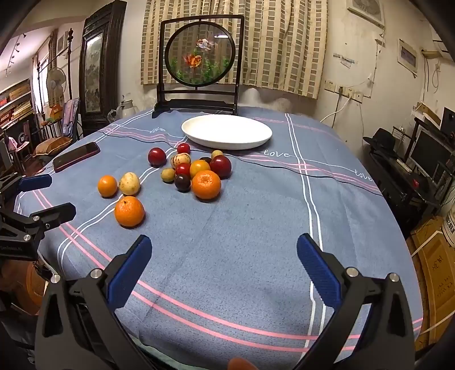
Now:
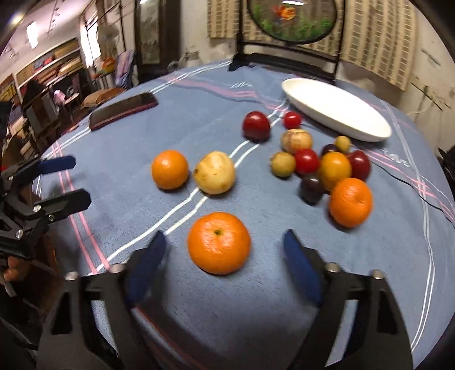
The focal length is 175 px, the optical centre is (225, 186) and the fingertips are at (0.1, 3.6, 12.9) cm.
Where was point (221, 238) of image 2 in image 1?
[127, 204]
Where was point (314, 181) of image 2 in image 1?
[181, 178]
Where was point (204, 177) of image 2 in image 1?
[123, 185]
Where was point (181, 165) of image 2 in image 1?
[112, 182]
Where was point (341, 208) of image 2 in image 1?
[195, 188]
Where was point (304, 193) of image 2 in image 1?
[177, 186]
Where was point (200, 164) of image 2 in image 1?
[121, 179]
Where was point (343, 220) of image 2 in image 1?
[200, 195]
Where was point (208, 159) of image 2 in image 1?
[124, 176]
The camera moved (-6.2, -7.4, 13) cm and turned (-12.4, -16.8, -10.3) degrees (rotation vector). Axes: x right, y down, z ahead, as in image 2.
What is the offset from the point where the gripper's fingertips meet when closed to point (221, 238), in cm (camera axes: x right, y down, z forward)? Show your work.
In image 1: (127, 204)
Lens distortion: noticeable, but triangulation still works here
Corrected for the turn = (127, 204) rotated by (12.4, 16.8, 10.3) degrees = (187, 154)
Disparity in y = 154 - 238 = -84 px
Pixels from centre = 154 - 186 = -32 px
Depth = (focal length · move down - pixels from centre · move ahead) / disparity = (175 · (-7.4) - (-32) · 13) / (-84) = (-1295 - (-416)) / (-84) = -879 / (-84) = 10.5 cm
Right of the camera ≈ -0.2 cm
Down from the camera ≈ 3.3 cm
Offset = (right, down, depth) - fingertips = (-0.2, 3.3, 10.5) - (0.1, 3.6, 12.9) = (-0.3, -0.3, -2.4) cm
Between the fingers? yes
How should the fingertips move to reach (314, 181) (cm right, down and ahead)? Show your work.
In image 1: (181, 178)
Lens distortion: too large to triangulate
Estimated depth ≈ 14.3 cm
Right of the camera ≈ 8.0 cm
Down from the camera ≈ -0.4 cm
Offset = (right, down, depth) - fingertips = (8.0, -0.4, 14.3) - (0.1, 3.6, 12.9) = (7.9, -4.0, 1.4) cm
Between the fingers? no
